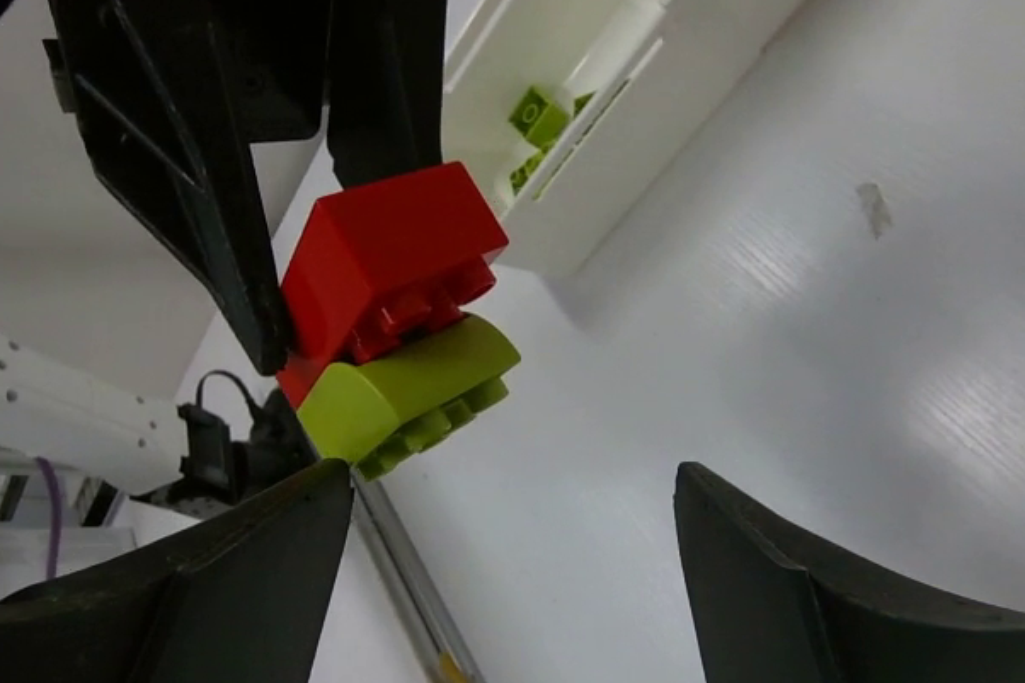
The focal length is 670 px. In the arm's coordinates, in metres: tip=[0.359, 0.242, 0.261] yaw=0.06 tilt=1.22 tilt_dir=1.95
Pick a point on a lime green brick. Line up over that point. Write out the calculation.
Lime green brick: at (372, 414)
Going straight down, the gripper lands at: (509, 474)
Gap right in the picture ≈ -0.003 m
Gap up in the picture ≈ 0.008 m
Picture right, in the arm's axes = (cos(yaw), sin(yaw)) = (cos(0.06), sin(0.06)) = (0.998, 0.060)
Picture up, in the arm's axes = (-sin(yaw), cos(yaw)) = (-0.060, 0.998)
Move = gap right · picture right + gap up · picture up = -0.003 · (0.998, 0.060) + 0.008 · (-0.060, 0.998) = (-0.003, 0.008) m
Target = tip + move = (0.359, 0.242) + (-0.003, 0.008) = (0.356, 0.250) m
Length of the move = √((-0.003)² + 0.008²) = 0.009 m
Already lined up (within 0.02 m)? 0.009 < 0.02, so yes
